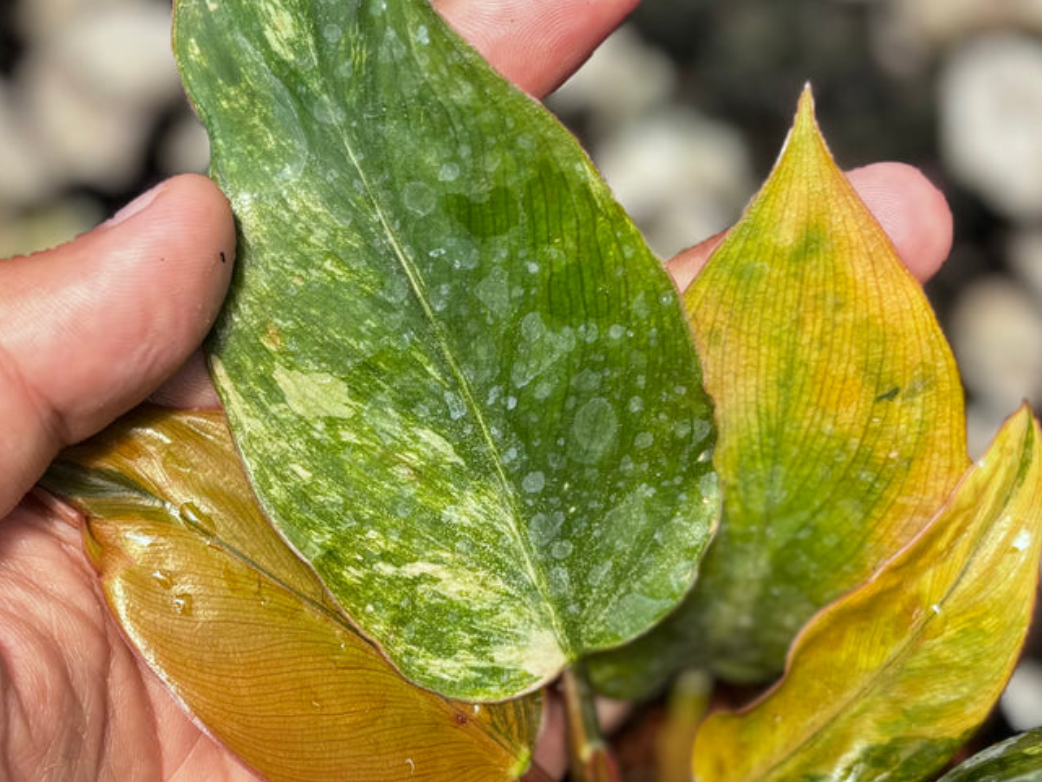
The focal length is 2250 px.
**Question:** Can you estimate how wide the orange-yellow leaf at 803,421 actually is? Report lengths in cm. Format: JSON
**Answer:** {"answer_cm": 3.2}

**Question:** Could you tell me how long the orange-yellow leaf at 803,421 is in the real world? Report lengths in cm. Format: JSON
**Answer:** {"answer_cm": 7.3}

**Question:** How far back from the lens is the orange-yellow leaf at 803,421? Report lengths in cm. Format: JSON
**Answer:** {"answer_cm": 28.3}

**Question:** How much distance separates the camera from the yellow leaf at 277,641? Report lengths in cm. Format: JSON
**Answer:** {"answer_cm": 27.9}

